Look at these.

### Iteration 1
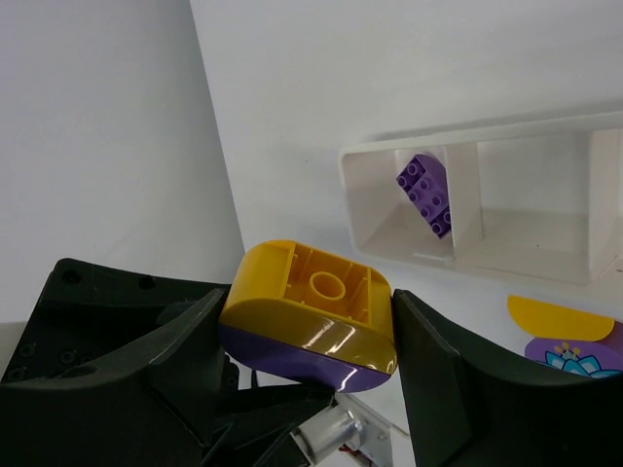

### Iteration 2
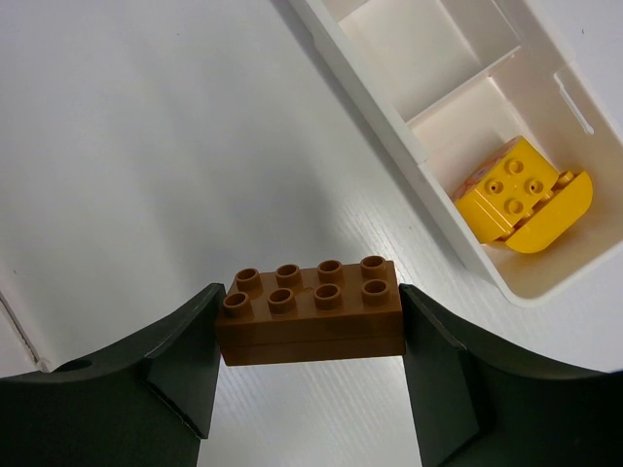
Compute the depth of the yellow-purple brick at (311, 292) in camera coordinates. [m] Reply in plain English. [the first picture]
The camera is 0.124 m from the yellow-purple brick at (311, 292).
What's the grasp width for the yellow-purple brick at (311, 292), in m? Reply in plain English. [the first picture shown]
roughly 0.056 m
